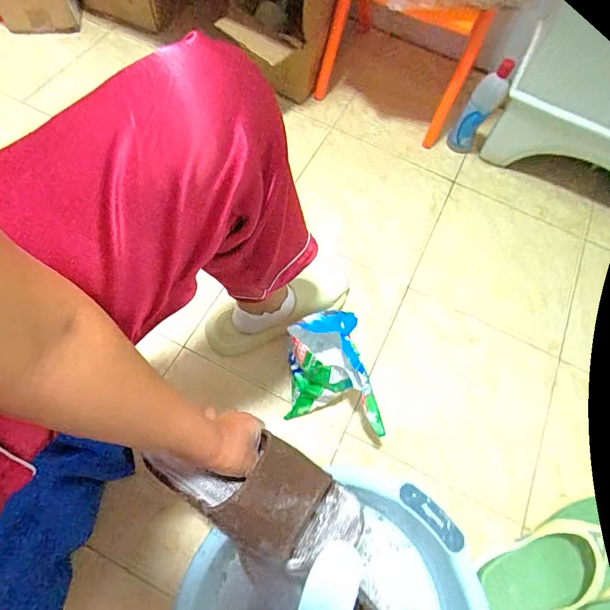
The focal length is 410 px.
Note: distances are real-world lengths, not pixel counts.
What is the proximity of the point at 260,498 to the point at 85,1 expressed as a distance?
1210mm

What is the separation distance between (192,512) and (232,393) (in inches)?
7.48

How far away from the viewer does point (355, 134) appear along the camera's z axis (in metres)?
0.98

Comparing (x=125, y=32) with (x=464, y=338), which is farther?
(x=125, y=32)

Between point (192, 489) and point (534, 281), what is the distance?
749 mm

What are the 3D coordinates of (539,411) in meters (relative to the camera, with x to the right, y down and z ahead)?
(0.414, 0.188, 0.722)

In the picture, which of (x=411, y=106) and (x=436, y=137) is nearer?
(x=436, y=137)

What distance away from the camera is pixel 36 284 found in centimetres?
23.6

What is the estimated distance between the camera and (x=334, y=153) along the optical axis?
0.98 metres

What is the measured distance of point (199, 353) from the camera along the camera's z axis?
0.72 m

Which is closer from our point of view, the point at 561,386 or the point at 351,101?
the point at 561,386

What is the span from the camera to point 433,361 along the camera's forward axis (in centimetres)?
76.5

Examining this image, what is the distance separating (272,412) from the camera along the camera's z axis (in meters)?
0.70

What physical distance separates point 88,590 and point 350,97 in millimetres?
1101

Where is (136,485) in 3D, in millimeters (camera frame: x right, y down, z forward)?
(-252, 271, 612)

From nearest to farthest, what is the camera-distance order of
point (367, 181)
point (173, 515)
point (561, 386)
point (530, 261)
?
point (173, 515) < point (561, 386) < point (530, 261) < point (367, 181)

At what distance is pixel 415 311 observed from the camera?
799 mm

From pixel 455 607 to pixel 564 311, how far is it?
577 millimetres

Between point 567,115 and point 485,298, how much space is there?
0.37 m

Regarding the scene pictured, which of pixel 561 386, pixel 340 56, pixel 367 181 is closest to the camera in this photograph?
pixel 561 386

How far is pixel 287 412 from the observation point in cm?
69.3

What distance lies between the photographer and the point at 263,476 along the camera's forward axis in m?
0.43

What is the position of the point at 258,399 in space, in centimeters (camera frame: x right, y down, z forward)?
(-8.1, 16.2, 70.3)
